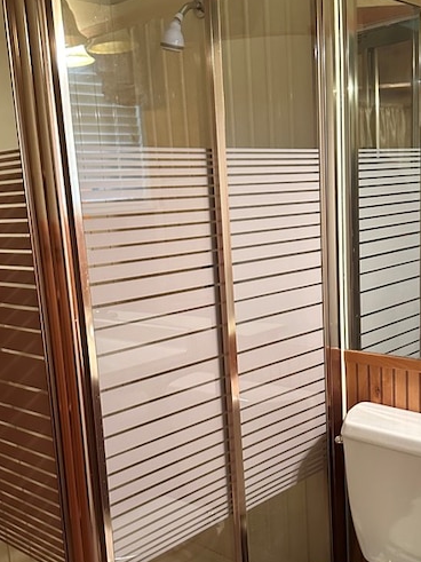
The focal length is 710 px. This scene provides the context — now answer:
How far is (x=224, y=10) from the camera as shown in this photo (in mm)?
1740

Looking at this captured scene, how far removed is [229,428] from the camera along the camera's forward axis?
182 centimetres

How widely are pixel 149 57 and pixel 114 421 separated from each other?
835 mm

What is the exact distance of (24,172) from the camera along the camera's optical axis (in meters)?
1.44

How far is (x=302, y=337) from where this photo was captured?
6.52ft

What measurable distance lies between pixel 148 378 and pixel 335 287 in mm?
703

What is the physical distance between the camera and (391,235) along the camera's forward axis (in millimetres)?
1982

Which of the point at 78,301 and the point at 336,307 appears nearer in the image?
the point at 78,301

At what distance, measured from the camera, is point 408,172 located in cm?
192

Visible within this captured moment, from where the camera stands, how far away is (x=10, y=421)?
167cm

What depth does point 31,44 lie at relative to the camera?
137 cm

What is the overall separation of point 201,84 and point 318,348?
2.66 ft

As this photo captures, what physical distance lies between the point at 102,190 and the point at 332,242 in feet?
2.60

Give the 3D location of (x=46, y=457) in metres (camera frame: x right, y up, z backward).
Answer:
(-0.37, -0.40, -1.58)

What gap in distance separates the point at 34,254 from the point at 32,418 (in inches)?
15.3

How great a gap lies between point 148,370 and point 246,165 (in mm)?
575

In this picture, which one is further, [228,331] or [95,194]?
[228,331]

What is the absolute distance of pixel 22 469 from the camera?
5.47ft

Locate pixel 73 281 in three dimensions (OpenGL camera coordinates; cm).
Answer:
(-27, 0, -144)

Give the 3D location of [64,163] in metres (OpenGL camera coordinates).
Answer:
(-0.28, 0.23, -1.40)

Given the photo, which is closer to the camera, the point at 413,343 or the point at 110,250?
the point at 110,250
